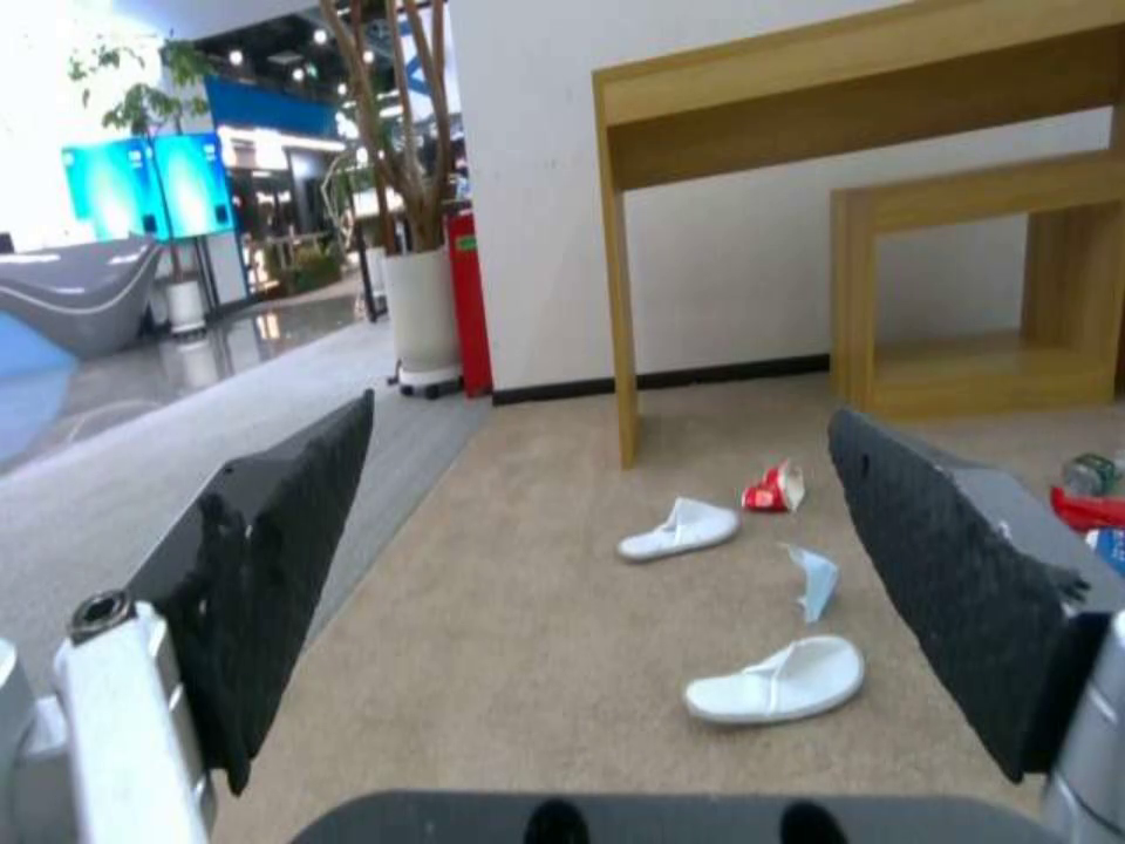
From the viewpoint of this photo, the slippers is 76.7 centimetres away.
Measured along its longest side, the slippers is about 23.6 centimetres.
